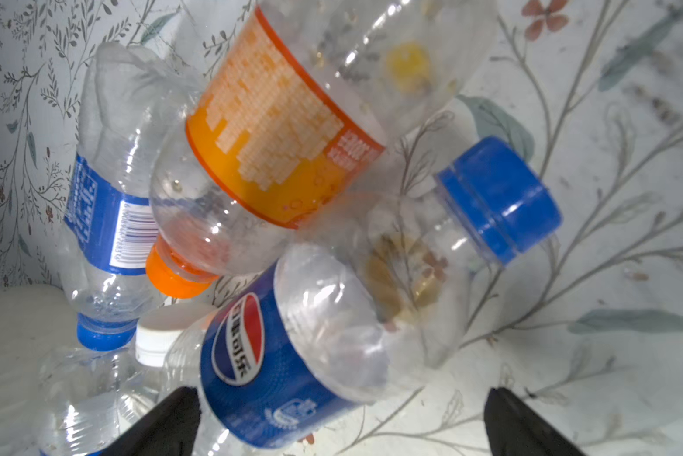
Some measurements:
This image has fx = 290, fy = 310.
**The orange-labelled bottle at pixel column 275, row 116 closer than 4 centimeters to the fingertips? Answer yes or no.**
no

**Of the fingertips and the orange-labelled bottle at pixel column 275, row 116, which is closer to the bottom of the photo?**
the fingertips

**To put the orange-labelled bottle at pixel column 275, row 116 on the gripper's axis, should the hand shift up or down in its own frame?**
up

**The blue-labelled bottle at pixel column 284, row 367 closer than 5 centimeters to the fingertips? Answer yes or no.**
yes

